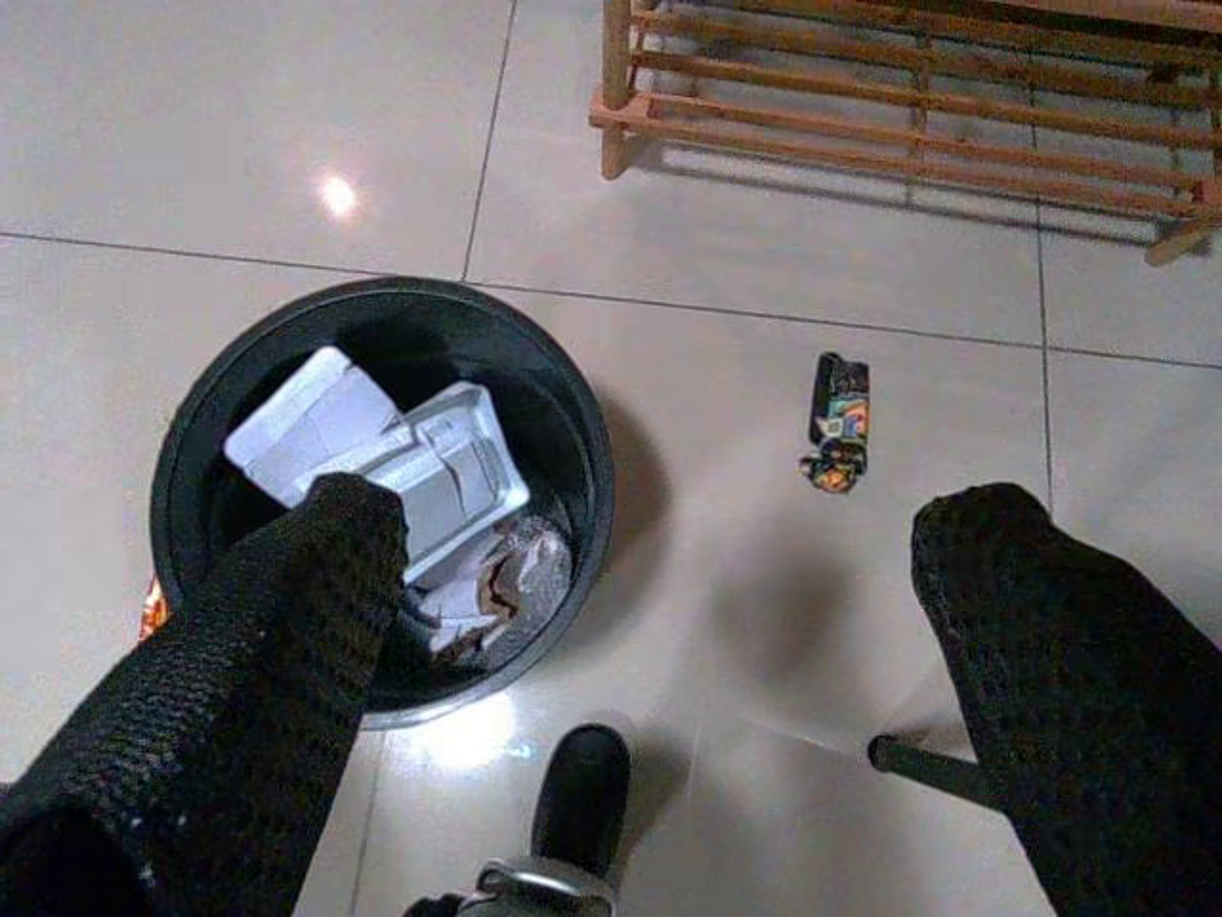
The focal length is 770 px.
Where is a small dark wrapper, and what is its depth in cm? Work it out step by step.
Location: (837, 421)
Opposite edges: (828, 492), (851, 362)
Size in pixels = √((851 - 828)² + (492 - 362)²) = 132 px
Actual size ≈ 12.0 cm
Distance from the camera = focal length · actual size / size in pixels = 770 · 12.0 / 132 = 70.0 cm
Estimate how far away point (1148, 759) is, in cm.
6.2
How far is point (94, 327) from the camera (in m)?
0.704
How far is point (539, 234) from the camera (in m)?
0.726
